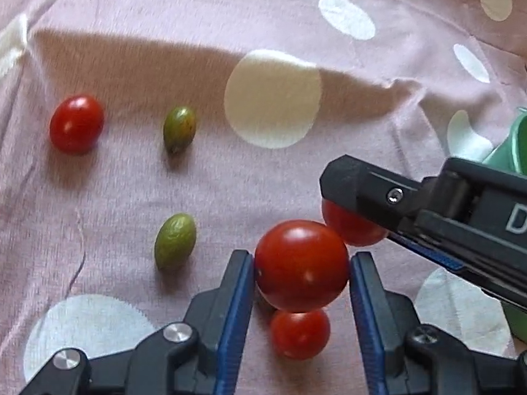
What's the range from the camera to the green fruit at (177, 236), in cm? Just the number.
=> 15.9
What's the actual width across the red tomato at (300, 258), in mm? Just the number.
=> 30
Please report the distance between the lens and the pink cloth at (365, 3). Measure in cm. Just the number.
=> 40.0
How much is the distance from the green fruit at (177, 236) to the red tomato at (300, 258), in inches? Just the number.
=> 2.9
